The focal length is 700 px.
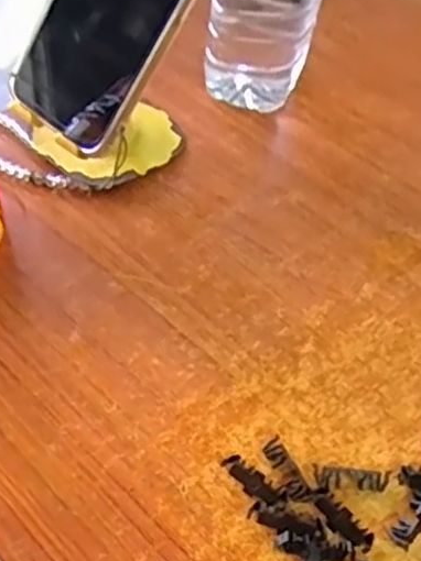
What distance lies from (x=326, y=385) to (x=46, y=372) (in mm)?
150

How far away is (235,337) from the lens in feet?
1.293

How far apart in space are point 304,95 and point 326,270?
0.513 ft

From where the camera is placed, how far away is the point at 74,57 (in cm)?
45.1

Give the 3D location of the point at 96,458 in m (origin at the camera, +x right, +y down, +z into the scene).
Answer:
(-0.057, 0.090, 0.339)

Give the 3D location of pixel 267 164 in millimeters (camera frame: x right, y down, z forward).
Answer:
(34, -72, 487)

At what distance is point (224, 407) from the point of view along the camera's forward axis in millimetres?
365

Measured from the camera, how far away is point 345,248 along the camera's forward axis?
1.458 ft

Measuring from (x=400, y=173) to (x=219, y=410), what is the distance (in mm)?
212

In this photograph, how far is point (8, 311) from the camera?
39.0cm

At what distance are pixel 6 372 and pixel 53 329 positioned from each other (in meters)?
0.039

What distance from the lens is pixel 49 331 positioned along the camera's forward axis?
38.7 cm

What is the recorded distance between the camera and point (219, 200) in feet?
1.519

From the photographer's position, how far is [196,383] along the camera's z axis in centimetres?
37.3

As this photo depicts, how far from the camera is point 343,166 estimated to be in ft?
1.593

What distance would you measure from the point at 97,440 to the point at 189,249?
0.138m

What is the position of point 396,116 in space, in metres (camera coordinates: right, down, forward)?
(0.120, -0.105, 0.521)

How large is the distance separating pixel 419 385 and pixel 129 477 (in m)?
0.162
